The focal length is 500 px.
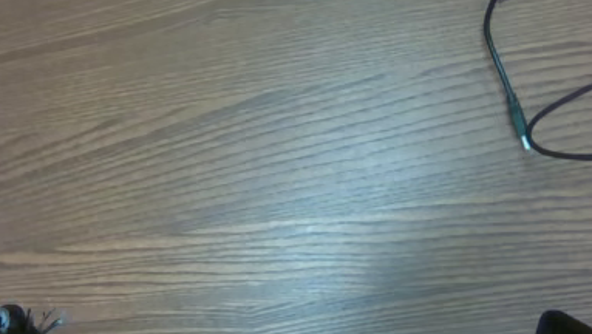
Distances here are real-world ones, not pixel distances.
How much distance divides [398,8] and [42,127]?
1.225 ft

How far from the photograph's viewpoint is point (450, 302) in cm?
42.4

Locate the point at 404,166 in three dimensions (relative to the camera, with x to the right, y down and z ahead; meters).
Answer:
(0.095, -0.001, 0.442)

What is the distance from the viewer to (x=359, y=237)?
0.443 meters

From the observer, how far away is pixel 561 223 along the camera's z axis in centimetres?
41.5

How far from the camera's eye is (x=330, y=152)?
45.5cm

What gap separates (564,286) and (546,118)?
0.457ft

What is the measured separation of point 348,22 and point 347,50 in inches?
1.06

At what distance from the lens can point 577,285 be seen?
16.08 inches

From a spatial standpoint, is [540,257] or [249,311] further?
[249,311]

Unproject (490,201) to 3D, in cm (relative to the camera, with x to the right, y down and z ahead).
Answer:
(16.5, 2.9, 42.6)

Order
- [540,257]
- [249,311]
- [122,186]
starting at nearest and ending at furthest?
[540,257]
[249,311]
[122,186]

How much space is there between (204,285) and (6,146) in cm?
25.8

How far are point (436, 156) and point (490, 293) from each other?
4.76 inches

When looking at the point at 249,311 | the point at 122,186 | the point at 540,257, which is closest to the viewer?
the point at 540,257

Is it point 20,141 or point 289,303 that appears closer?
point 289,303

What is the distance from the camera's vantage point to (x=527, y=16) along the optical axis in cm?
43.5

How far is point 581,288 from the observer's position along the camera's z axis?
1.337 feet

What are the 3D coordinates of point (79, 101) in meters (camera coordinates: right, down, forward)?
(-0.220, -0.067, 0.506)

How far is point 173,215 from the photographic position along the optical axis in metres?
0.475

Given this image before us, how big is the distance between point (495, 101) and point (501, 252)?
12.9cm

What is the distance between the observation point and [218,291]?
1.511ft
